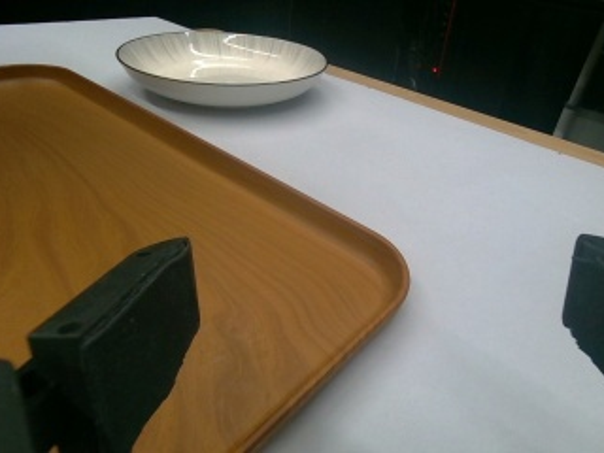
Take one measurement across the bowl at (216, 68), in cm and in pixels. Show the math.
True span ≈ 16.5 cm
Opposite edges: (117, 57), (318, 79)
Span in pixels = √((318 - 117)² + (79 - 57)²) = 202 px
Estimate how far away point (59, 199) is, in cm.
20.8
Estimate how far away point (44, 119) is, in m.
0.280
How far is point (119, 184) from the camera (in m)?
0.226
